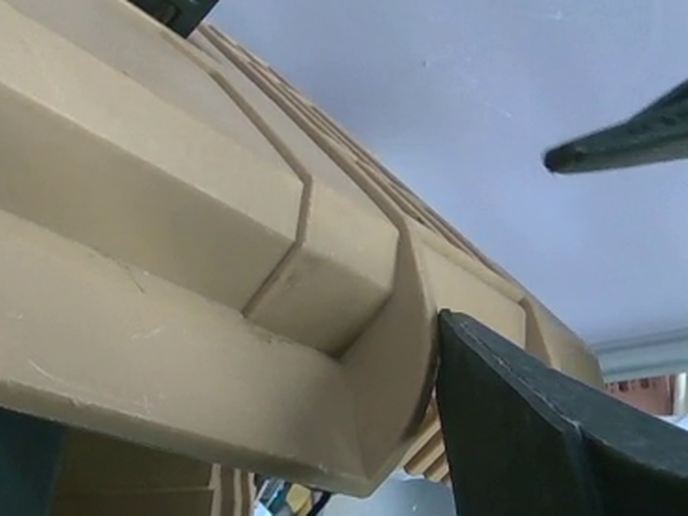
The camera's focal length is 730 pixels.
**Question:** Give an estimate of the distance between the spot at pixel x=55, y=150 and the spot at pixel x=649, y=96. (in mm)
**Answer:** The spot at pixel x=55, y=150 and the spot at pixel x=649, y=96 sit about 591mm from each other.

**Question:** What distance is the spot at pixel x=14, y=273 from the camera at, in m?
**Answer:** The range from the camera to the spot at pixel x=14, y=273 is 0.100m.

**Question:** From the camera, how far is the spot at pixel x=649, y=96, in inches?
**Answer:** The estimated depth of the spot at pixel x=649, y=96 from the camera is 24.0in.

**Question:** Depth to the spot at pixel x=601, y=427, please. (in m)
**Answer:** The distance between the lens and the spot at pixel x=601, y=427 is 0.090m.

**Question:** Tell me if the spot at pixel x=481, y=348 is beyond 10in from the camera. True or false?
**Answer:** False

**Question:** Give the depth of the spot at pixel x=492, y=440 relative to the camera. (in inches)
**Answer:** The spot at pixel x=492, y=440 sits 4.5in from the camera.

